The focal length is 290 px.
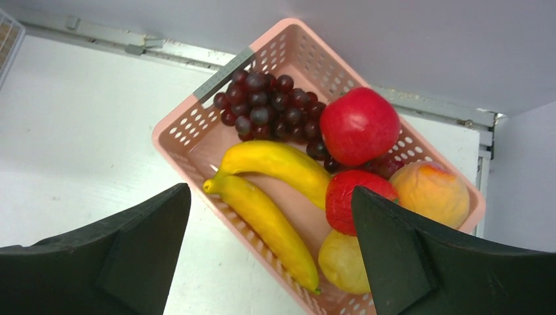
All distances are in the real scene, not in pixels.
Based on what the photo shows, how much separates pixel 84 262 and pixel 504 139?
507mm

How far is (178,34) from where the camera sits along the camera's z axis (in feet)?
1.29

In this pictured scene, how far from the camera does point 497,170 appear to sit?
0.40 metres

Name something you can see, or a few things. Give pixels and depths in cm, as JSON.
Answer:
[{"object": "orange fruit", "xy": [429, 193], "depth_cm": 26.0}, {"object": "pink basket", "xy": [197, 108], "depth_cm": 30.8}, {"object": "grapes", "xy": [261, 108], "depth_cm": 29.9}]

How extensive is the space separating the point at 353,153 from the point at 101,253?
9.21 inches

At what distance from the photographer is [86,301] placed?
6.8 centimetres

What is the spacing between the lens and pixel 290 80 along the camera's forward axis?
1.063ft

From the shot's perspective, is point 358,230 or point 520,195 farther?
point 520,195

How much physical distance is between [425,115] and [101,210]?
45.8cm

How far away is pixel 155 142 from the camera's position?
0.29 m

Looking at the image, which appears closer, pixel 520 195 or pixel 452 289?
pixel 452 289

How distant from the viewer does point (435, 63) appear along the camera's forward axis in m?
0.34

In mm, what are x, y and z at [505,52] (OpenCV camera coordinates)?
(238, -108, 290)

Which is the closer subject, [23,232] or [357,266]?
[357,266]

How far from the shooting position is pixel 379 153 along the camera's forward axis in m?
0.27

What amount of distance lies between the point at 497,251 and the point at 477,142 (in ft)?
1.32

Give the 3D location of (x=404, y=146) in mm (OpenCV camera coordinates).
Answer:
(147, -13, 324)

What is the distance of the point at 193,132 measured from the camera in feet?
1.11
